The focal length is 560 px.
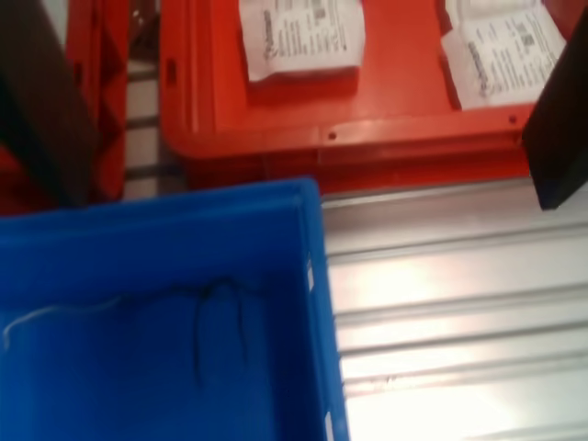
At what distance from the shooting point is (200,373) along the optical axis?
0.346 metres

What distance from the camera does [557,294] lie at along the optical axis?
14.09 inches

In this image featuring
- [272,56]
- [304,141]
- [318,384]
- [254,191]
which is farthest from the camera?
[272,56]

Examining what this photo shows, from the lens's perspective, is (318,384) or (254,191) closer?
(318,384)

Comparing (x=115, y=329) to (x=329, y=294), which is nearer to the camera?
(x=329, y=294)

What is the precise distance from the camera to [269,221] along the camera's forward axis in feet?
0.895

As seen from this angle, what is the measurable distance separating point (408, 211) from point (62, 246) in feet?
0.724

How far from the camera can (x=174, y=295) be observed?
363mm

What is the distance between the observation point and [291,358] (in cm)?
34.6

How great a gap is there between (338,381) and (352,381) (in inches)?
4.95

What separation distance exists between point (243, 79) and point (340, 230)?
0.450ft

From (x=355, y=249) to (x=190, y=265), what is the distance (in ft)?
0.367

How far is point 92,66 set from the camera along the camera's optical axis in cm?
34.7

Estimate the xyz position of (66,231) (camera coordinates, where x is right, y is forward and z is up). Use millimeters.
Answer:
(-104, 258, -8)

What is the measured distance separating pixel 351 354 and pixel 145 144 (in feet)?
0.678

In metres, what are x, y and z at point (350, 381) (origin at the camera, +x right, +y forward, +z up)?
(0.034, 0.344, -0.102)

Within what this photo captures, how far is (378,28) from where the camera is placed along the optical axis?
0.430 metres

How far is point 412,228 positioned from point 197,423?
0.604ft

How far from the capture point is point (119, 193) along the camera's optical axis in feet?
1.268

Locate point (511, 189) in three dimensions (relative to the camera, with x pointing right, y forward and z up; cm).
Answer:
(14.8, 38.4, 1.7)

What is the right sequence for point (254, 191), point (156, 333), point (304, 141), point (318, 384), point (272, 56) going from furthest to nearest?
1. point (272, 56)
2. point (156, 333)
3. point (304, 141)
4. point (254, 191)
5. point (318, 384)

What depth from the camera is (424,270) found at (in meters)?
0.368
